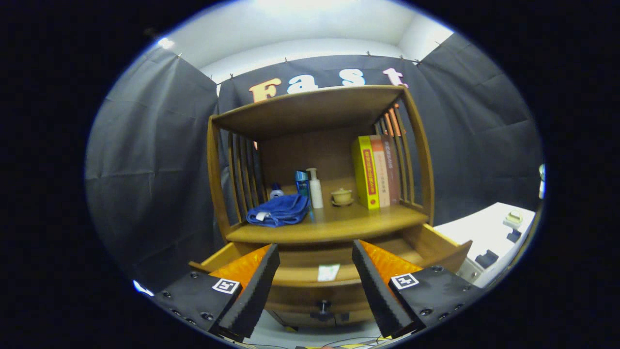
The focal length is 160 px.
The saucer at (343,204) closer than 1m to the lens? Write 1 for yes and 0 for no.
1
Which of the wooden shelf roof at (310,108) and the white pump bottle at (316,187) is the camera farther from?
the white pump bottle
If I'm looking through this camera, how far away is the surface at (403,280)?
0.060m
